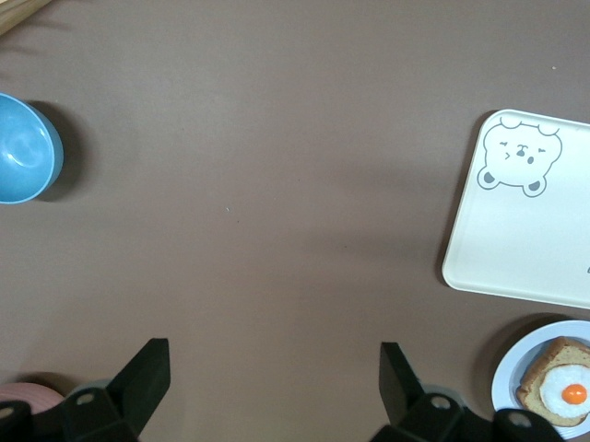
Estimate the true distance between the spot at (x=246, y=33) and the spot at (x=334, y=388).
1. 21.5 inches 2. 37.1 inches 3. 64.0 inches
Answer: 1
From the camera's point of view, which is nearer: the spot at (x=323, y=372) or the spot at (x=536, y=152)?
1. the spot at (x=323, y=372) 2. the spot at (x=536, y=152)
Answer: 2
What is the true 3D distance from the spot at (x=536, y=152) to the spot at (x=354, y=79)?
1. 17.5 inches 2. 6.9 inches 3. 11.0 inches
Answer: 3
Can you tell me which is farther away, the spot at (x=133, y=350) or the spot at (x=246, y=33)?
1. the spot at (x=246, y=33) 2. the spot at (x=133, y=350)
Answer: 2
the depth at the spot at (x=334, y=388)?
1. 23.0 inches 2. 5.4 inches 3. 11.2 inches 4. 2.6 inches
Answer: 1
